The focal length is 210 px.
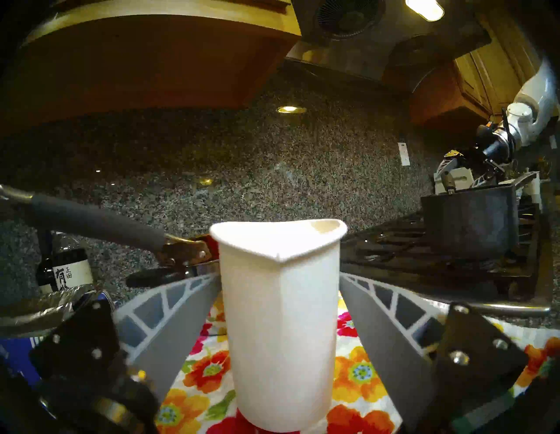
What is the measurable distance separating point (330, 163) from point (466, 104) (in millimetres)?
781

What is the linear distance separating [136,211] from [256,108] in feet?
1.409

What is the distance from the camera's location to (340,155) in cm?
75.1

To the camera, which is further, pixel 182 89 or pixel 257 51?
pixel 182 89

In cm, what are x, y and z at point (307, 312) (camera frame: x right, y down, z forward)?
(1.1, 3.9, 8.5)

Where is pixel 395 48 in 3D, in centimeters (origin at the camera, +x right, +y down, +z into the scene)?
(43.3, -63.2, 67.0)

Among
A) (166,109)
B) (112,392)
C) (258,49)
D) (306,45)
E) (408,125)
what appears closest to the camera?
(112,392)

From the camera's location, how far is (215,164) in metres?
0.540

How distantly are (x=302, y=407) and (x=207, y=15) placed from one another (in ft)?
1.479

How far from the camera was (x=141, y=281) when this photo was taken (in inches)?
8.38

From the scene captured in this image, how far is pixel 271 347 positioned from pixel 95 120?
596 millimetres

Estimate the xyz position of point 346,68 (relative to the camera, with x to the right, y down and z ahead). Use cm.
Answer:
(24.6, -55.1, 71.8)

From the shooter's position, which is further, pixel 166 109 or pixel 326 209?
pixel 326 209

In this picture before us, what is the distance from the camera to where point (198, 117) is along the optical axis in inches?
20.64

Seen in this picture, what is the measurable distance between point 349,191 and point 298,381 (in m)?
0.736

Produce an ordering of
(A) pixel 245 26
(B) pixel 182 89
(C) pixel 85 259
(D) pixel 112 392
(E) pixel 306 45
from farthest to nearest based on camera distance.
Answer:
(E) pixel 306 45 → (B) pixel 182 89 → (C) pixel 85 259 → (A) pixel 245 26 → (D) pixel 112 392

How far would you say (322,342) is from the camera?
9.2 cm

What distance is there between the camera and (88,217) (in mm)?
120

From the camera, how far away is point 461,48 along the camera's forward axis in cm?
63.3

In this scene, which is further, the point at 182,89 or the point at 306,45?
the point at 306,45

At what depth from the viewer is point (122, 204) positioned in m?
0.434

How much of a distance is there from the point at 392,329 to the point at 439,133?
5.115ft

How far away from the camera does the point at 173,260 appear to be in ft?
0.789
